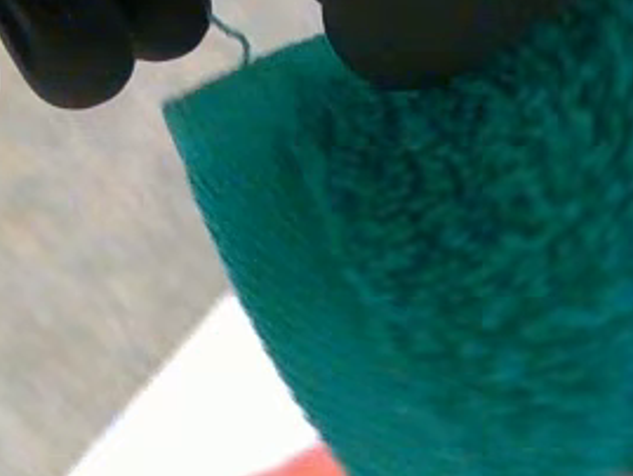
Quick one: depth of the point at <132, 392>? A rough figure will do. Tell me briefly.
The depth of the point at <132, 392> is 71 cm.
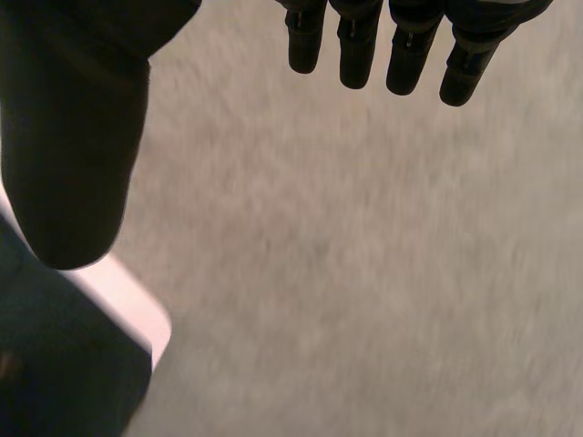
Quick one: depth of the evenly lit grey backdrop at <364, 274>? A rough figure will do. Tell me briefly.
The depth of the evenly lit grey backdrop at <364, 274> is 62 cm.
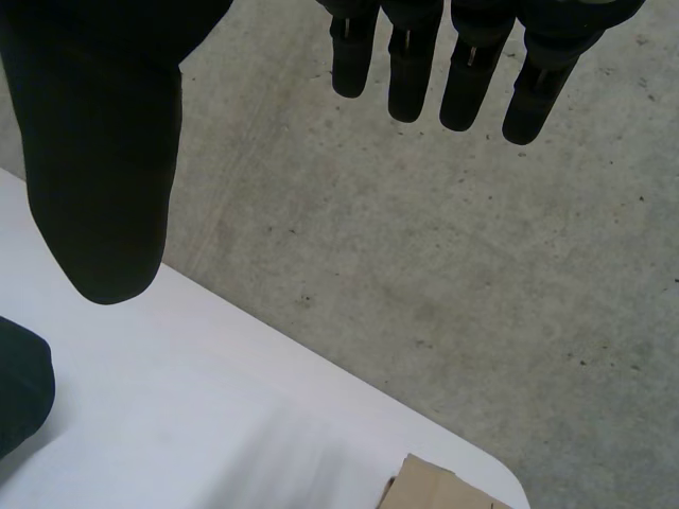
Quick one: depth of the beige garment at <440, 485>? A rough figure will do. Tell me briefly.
The depth of the beige garment at <440, 485> is 37 cm.
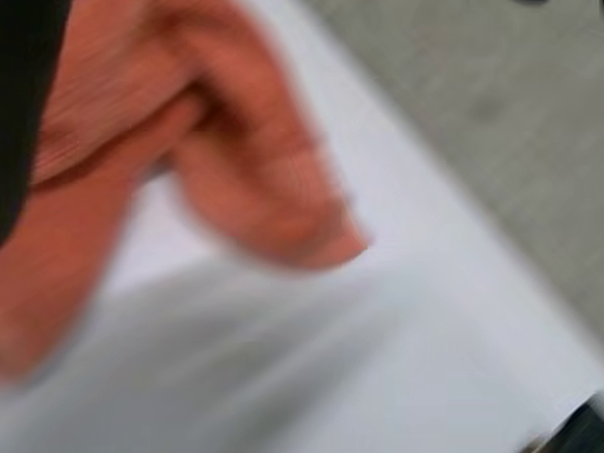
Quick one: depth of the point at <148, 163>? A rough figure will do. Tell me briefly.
The depth of the point at <148, 163> is 33 cm.
